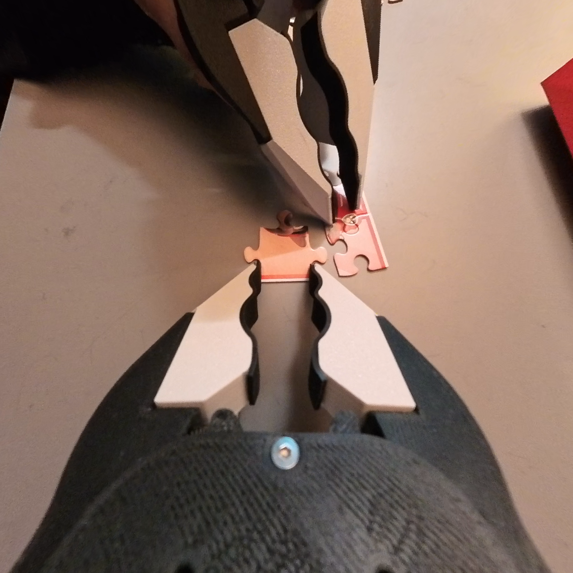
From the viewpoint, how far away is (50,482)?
126 millimetres

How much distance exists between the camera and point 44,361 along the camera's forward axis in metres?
0.141

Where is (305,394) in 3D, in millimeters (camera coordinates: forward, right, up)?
(139, 11, -62)

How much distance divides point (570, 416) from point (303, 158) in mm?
208

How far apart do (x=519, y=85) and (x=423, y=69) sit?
78mm

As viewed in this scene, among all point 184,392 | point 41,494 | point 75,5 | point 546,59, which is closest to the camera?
point 184,392

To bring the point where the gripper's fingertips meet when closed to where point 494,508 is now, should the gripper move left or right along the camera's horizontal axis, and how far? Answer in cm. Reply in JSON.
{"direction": "right", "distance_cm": 4.0}

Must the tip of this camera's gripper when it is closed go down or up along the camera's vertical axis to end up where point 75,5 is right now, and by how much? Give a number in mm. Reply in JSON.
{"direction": "up", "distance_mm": 184}

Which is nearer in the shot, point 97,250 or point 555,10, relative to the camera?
point 97,250

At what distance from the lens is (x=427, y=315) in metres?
0.150

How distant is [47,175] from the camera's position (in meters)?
0.172

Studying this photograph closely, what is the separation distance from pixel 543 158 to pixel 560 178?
0.019 meters

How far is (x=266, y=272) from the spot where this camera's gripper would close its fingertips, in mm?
15

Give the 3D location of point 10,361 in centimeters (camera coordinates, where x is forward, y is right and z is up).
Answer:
(14.1, -16.2, -4.4)

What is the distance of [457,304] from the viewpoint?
0.152 m

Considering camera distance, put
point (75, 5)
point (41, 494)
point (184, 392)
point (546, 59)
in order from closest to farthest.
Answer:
1. point (184, 392)
2. point (41, 494)
3. point (75, 5)
4. point (546, 59)

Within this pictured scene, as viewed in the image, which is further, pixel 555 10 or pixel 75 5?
pixel 555 10

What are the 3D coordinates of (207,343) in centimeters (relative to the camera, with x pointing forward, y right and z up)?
(8.0, -2.6, -1.9)

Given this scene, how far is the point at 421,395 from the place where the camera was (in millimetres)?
65

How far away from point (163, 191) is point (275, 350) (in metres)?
0.135

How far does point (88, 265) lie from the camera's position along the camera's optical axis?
0.156m

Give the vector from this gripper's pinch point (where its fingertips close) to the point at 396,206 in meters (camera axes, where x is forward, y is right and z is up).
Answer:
(0.016, 0.077, 0.042)

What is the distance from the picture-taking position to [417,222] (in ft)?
0.543

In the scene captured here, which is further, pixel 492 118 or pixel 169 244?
pixel 492 118

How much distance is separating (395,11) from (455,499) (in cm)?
33.8

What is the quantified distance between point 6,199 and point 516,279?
0.348 meters

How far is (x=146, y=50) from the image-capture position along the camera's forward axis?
7.93 inches
